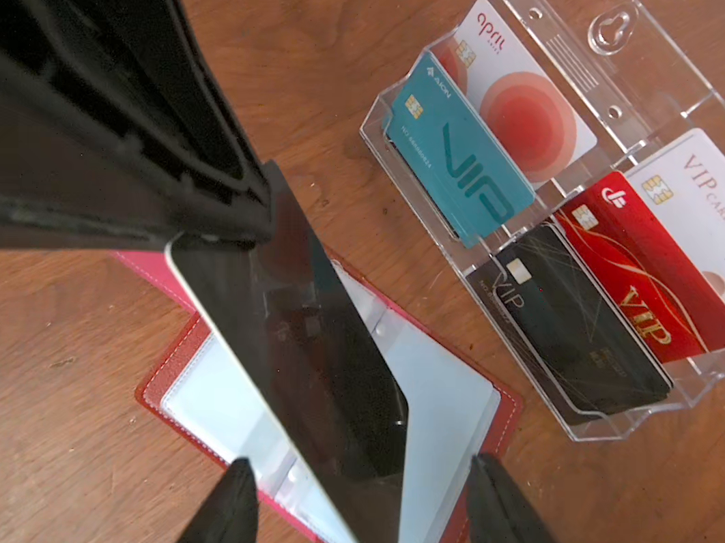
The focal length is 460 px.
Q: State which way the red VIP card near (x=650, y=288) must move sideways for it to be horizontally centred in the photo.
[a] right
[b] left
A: b
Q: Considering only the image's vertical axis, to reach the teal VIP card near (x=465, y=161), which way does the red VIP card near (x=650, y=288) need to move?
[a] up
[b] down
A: a
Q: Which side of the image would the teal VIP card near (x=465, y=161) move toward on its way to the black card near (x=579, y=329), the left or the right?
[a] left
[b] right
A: b
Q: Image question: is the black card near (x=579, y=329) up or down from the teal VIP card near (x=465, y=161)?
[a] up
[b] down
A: b
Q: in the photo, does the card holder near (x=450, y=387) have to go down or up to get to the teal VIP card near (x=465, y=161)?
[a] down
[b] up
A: b
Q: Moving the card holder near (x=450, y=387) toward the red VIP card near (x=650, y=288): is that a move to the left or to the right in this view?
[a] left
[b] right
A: b
